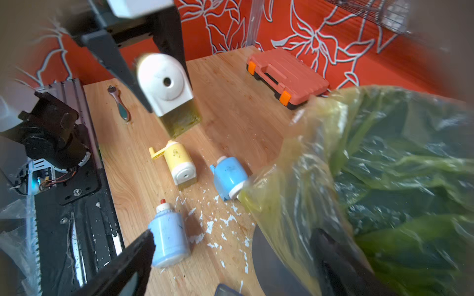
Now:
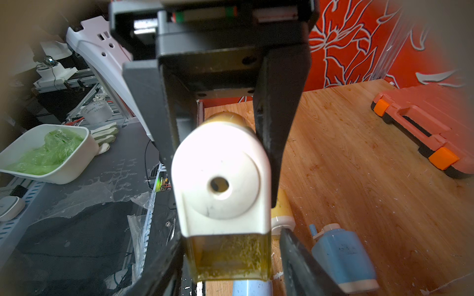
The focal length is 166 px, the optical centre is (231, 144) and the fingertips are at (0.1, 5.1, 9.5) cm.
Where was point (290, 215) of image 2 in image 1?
[189, 160]
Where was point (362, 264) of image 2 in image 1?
[239, 174]
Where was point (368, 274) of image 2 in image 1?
[242, 178]
